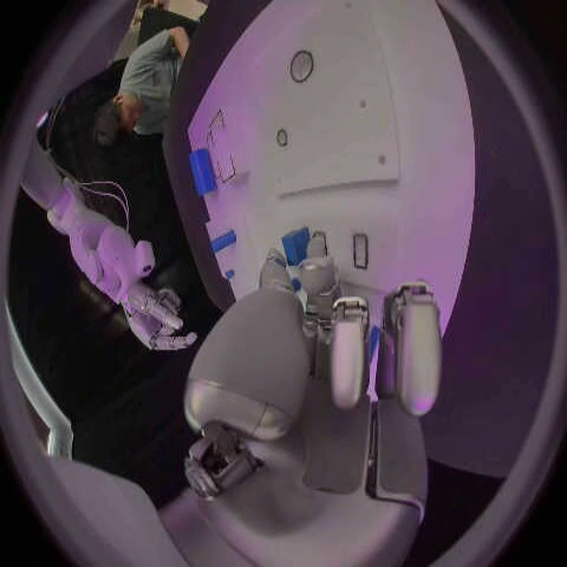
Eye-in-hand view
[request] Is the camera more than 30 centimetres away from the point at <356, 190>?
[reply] no
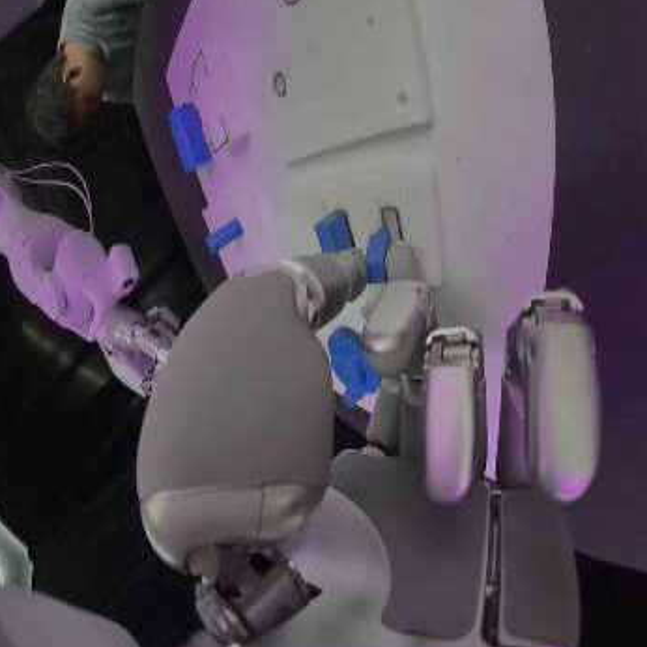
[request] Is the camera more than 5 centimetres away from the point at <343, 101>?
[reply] yes
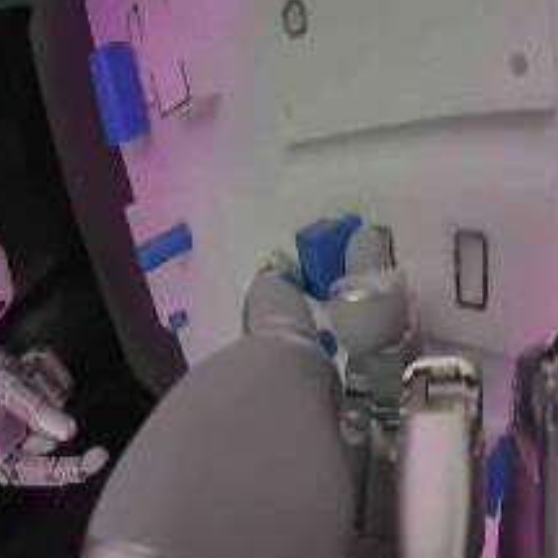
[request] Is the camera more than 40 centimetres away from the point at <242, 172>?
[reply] no
